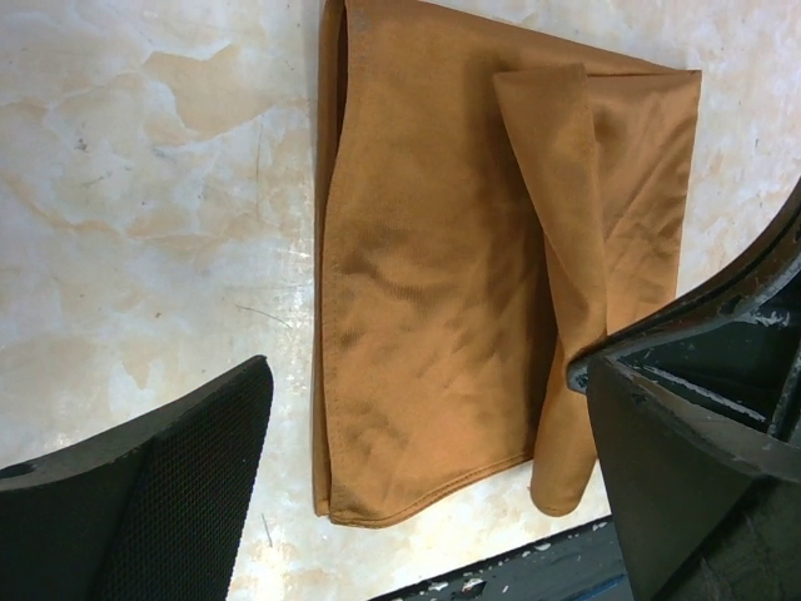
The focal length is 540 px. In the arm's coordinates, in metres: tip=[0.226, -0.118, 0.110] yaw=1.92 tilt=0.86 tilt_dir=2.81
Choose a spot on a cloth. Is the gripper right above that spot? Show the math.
Cloth: at (433, 372)
Going straight down, the gripper lands at: (292, 301)
Error right in the image ≈ 0.074 m
Error up in the image ≈ -0.048 m
Image right, in the arm's axes = (cos(yaw), sin(yaw)) = (cos(1.92), sin(1.92)) = (-0.342, 0.940)
Image up, in the arm's axes = (-sin(yaw), cos(yaw)) = (-0.940, -0.342)
Move = error right × image right + error up × image up = 0.074 × (-0.342, 0.940) + (-0.048) × (-0.940, -0.342) = (0.020, 0.086) m
Goal = tip + move = (0.226, -0.118) + (0.020, 0.086) = (0.246, -0.032) m
Length of the move = √(0.020² + 0.086²) = 0.088 m
Lined up (within 0.02 m)? 0.088 ≥ 0.02, so no
